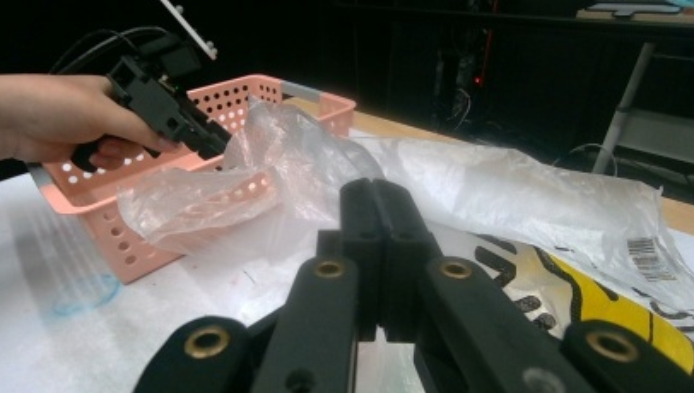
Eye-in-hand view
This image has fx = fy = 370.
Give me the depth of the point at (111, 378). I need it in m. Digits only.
0.24

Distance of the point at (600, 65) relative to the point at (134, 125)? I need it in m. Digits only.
1.71

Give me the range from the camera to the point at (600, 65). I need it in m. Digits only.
1.46

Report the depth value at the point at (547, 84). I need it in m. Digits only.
1.68

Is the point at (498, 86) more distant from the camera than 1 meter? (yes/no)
Yes

